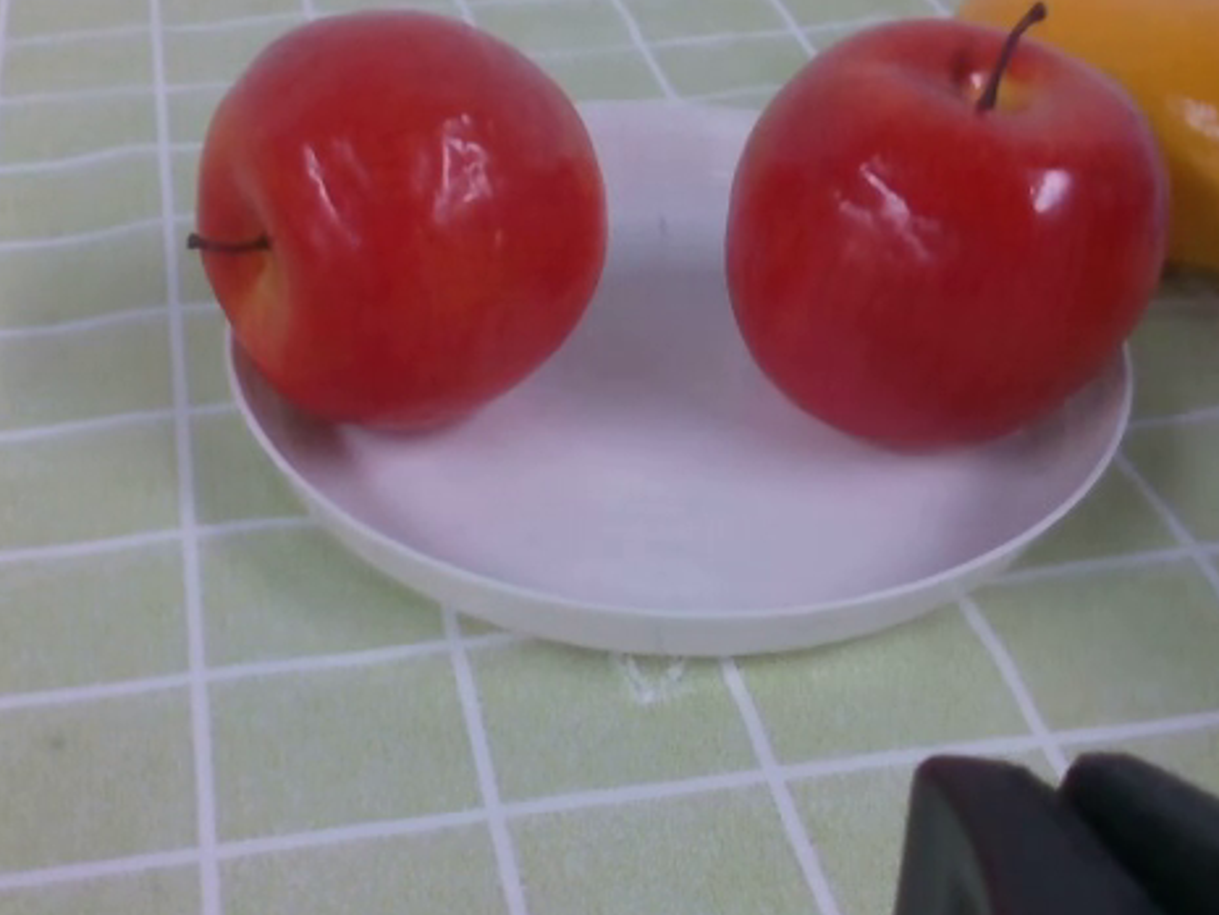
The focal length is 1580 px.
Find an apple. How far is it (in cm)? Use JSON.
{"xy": [950, 216], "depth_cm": 27.6}
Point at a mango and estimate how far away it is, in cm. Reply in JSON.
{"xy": [1183, 40], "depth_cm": 36.3}
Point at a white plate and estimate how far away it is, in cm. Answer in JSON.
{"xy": [640, 504], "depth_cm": 31.8}
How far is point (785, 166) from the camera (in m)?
0.296
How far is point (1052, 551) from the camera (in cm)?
30.9
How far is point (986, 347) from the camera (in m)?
0.285
